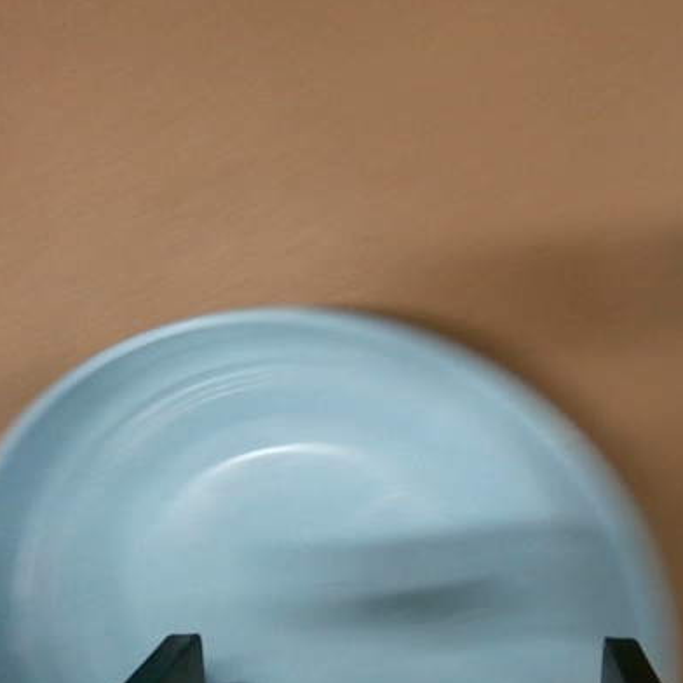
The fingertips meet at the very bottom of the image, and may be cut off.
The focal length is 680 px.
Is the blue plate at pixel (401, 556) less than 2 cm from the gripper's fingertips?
Nope
